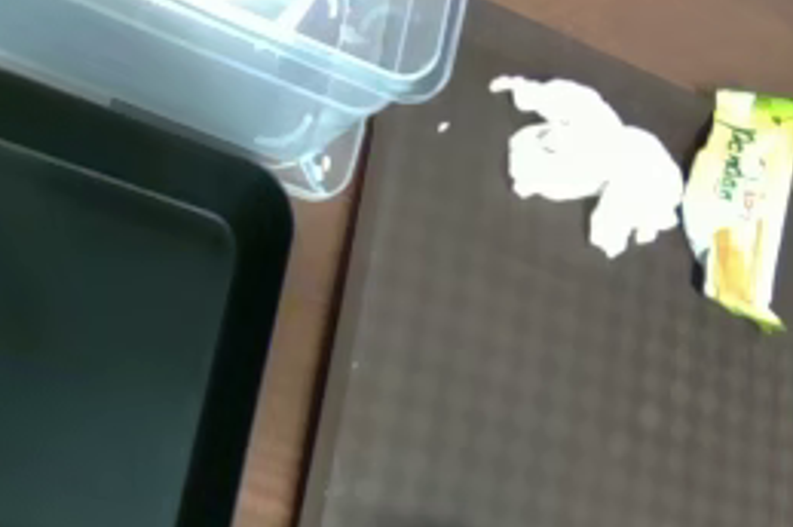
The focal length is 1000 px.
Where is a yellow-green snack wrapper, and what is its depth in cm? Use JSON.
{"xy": [745, 163], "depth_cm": 52.0}
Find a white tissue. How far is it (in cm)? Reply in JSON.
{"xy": [580, 154], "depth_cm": 49.4}
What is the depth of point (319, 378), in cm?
42.6
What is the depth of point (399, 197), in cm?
46.0
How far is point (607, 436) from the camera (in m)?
0.471
